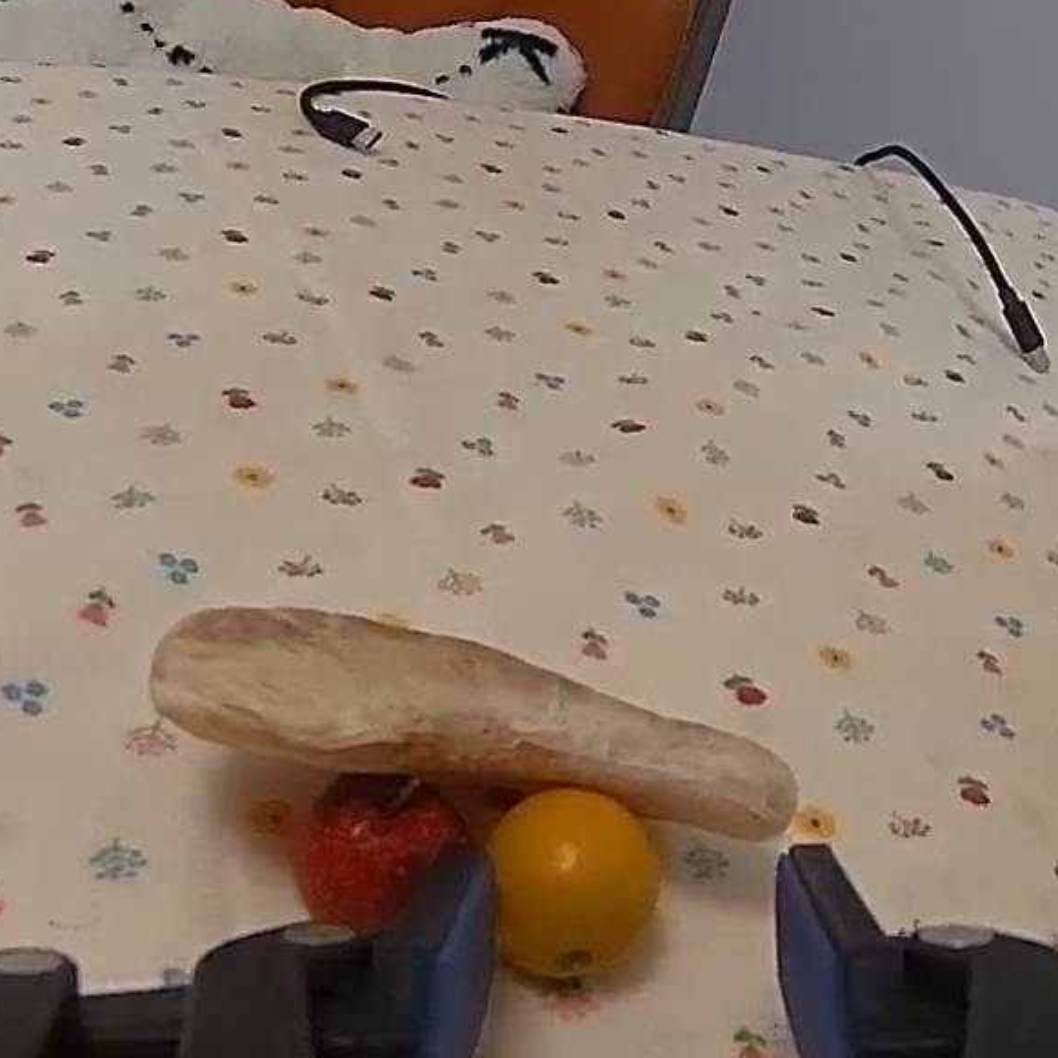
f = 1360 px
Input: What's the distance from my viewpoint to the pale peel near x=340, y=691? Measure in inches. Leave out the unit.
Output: 6.6
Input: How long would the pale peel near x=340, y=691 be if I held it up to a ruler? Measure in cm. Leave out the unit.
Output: 9.0
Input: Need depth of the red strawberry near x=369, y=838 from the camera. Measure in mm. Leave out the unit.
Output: 169
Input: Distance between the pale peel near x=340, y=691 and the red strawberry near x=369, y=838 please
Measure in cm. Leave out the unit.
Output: 2.0
